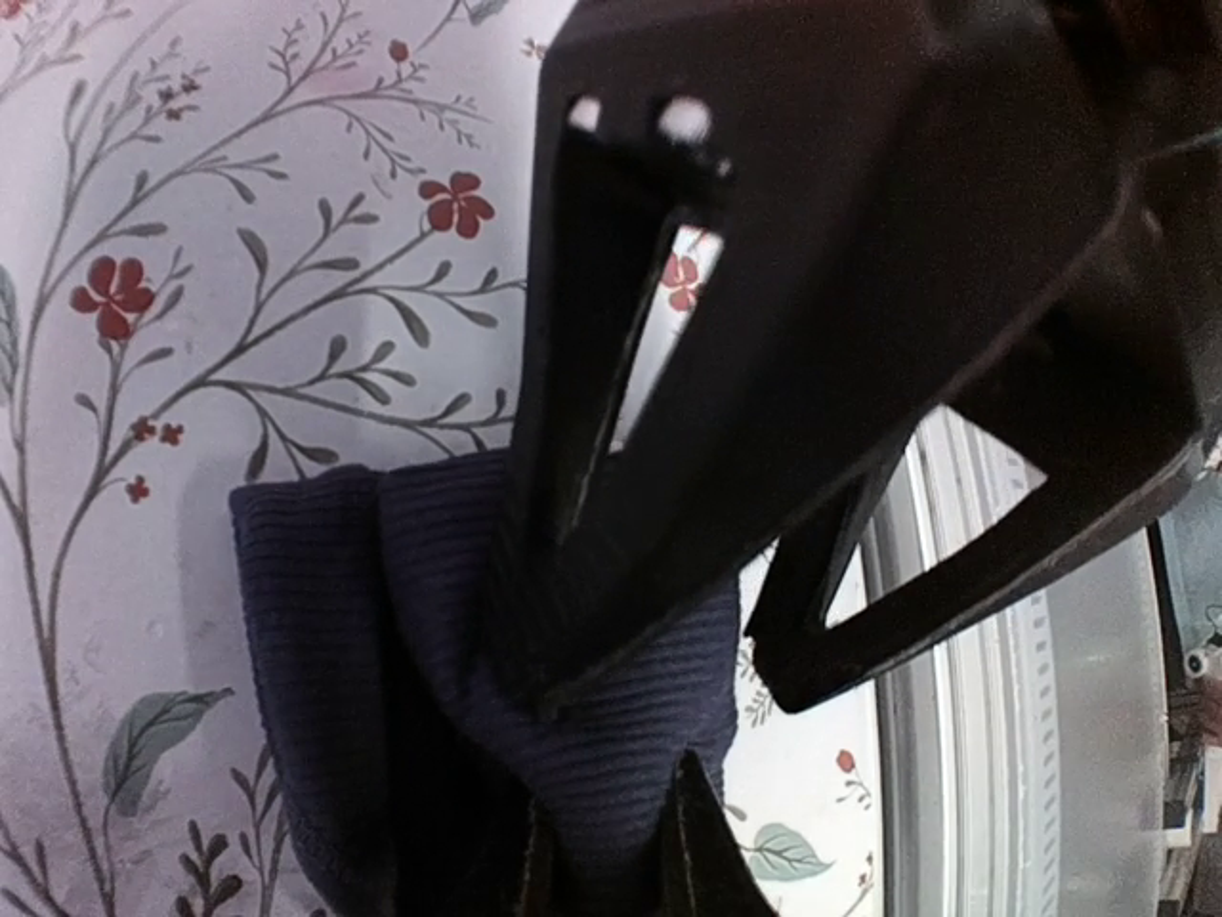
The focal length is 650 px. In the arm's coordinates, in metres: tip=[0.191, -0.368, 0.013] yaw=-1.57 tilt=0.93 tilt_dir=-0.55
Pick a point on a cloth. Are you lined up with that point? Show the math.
Cloth: at (401, 744)
Going straight down, the gripper lands at: (607, 778)
Error right in the image ≈ -0.032 m
Error up in the image ≈ 0.006 m
Image right, in the arm's axes = (cos(yaw), sin(yaw)) = (cos(-1.57), sin(-1.57)) = (0.001, -1.000)
Image up, in the arm's axes = (-sin(yaw), cos(yaw)) = (1.000, 0.001)
Move = error right · image right + error up · image up = -0.032 · (0.001, -1.000) + 0.006 · (1.000, 0.001) = (0.006, 0.032) m
Target = tip + move = (0.191, -0.368) + (0.006, 0.032) = (0.197, -0.336) m
Length of the move = √(0.006² + 0.032²) = 0.033 m
Lined up (within 0.02 m)? 0.033 ≥ 0.02, so no
